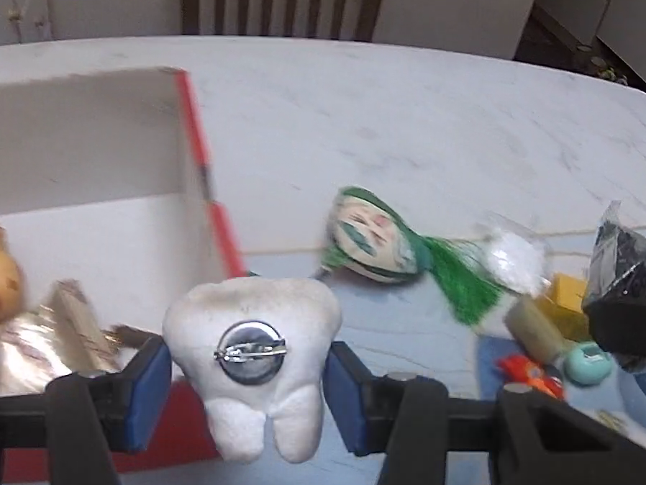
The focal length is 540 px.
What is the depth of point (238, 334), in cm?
14.2
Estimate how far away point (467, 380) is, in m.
0.313
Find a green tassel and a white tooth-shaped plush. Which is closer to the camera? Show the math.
Green tassel: pixel (467, 289), depth ≈ 35.3 cm
White tooth-shaped plush: pixel (299, 309), depth ≈ 14.7 cm
Compare the depths: 14.7 < 35.3
Closer to the camera: white tooth-shaped plush
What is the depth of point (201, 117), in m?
0.467
